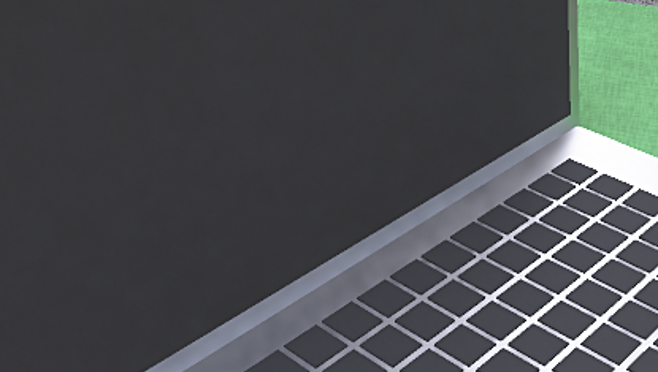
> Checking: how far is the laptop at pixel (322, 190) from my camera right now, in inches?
About 14.7 in
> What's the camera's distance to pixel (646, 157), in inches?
About 18.6 in
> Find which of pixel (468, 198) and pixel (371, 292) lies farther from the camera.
Pixel (468, 198)
